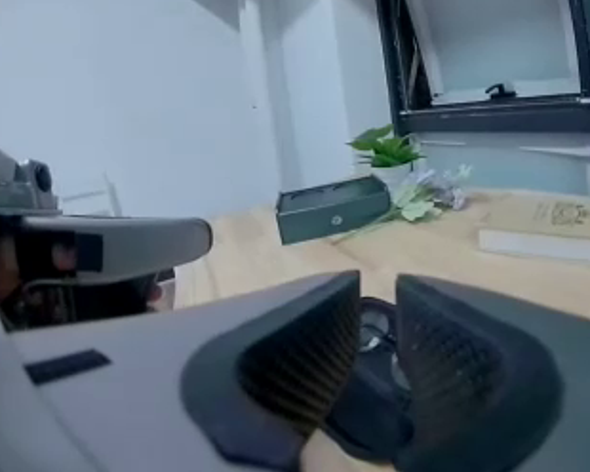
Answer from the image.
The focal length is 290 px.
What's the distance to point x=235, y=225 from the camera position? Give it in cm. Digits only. 82.4
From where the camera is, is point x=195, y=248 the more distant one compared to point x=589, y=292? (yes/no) no
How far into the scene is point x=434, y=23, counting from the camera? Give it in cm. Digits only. 92.4
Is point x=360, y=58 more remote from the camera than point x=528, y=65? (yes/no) yes
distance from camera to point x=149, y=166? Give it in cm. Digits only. 183.6
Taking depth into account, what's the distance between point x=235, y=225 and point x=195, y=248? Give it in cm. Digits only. 65.0
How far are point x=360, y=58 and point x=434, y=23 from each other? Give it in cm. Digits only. 39.4
